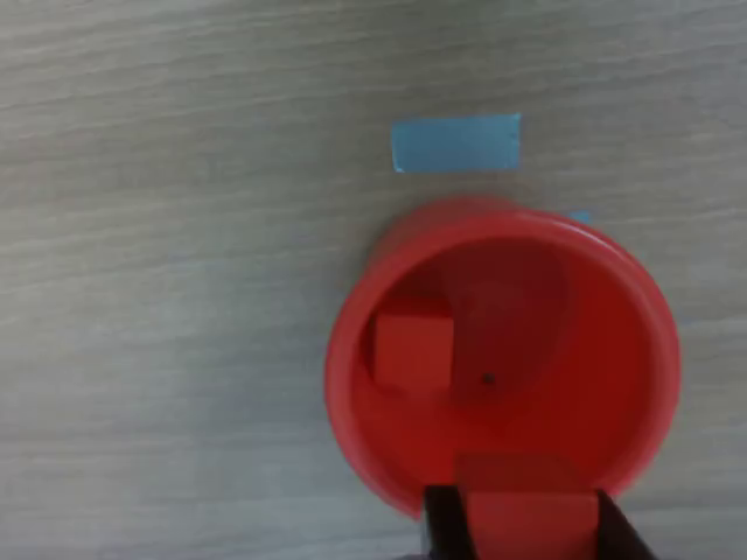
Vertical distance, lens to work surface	25 cm
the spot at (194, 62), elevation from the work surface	0 cm
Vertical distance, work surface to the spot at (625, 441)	7 cm
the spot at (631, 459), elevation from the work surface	7 cm
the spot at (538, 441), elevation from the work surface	4 cm
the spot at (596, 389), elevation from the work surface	4 cm
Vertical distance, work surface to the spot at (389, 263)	7 cm
